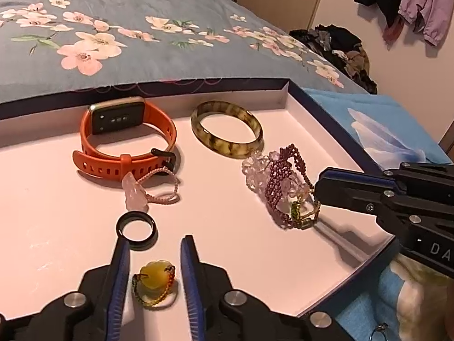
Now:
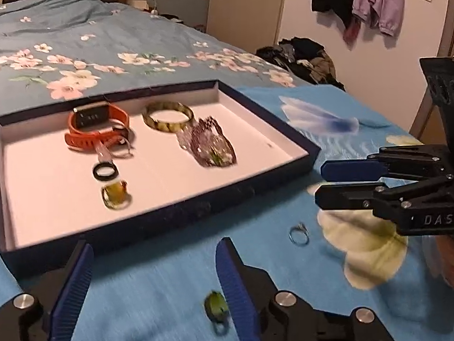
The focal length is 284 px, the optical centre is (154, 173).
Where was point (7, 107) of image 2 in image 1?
[3, 76]
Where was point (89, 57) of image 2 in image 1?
[113, 17]
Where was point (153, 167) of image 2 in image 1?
[211, 223]
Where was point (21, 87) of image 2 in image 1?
[25, 50]
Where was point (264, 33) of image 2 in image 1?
[299, 15]
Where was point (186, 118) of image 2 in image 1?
[252, 134]
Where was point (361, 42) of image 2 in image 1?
[401, 44]
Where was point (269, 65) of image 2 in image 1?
[313, 54]
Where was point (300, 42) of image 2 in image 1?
[337, 31]
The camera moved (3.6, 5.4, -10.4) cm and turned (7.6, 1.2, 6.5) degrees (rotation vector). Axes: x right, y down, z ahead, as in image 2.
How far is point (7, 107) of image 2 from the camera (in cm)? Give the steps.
Same point in image 1: (3, 76)
Lens distortion: too large to triangulate
Depth: about 45.8 cm
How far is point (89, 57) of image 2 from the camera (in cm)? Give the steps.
Same point in image 1: (113, 17)
Lens distortion: too large to triangulate
Depth: about 82.1 cm
